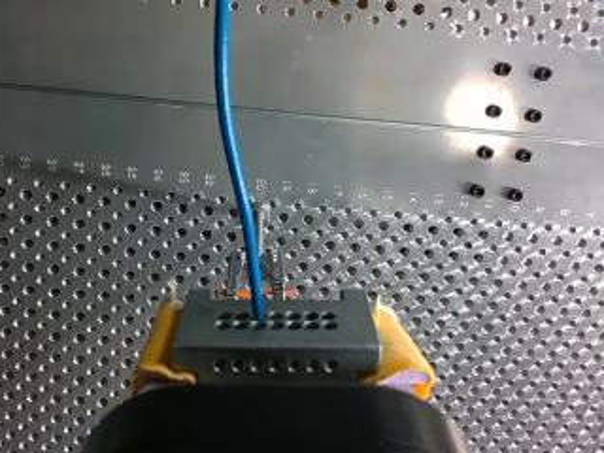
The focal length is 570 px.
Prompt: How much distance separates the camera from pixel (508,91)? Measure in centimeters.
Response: 43.4 cm

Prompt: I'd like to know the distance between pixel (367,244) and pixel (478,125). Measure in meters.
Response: 0.122 m

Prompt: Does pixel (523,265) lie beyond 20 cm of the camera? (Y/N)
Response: Y

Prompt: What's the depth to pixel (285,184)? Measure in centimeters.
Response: 44.1 cm

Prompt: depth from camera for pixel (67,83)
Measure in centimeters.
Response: 40.9 cm

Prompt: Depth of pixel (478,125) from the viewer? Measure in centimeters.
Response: 43.9 cm

